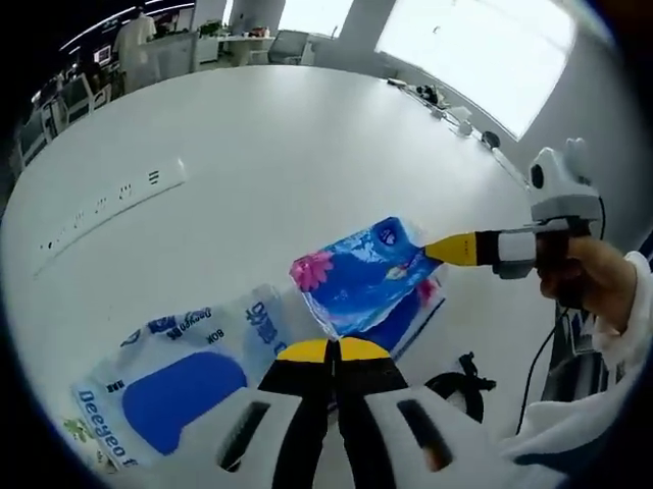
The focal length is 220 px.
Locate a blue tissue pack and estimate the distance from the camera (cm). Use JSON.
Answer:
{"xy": [357, 280], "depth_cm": 15.3}

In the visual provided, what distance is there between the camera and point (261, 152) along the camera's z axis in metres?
0.253

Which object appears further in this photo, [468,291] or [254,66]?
[254,66]

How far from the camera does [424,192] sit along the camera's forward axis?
309 mm

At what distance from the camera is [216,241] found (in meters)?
0.169

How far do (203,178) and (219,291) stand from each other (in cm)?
13.6

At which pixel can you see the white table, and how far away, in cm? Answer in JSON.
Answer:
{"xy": [255, 153], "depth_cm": 24.9}

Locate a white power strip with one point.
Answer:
[102, 209]

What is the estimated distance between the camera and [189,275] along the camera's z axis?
145mm

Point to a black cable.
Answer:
(461, 379)

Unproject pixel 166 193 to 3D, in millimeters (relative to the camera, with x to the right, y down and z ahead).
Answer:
(-180, -54, 178)

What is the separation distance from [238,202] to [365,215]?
0.451 feet

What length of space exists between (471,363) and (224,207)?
28.6 centimetres

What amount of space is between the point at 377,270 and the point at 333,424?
0.124 meters

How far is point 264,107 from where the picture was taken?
336 mm

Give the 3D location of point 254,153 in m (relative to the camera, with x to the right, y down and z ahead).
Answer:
(-0.101, -0.115, 0.248)

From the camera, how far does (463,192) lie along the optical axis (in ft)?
1.200

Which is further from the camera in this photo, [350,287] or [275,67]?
[275,67]

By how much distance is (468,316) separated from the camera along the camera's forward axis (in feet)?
0.659

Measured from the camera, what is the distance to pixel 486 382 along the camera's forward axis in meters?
0.138
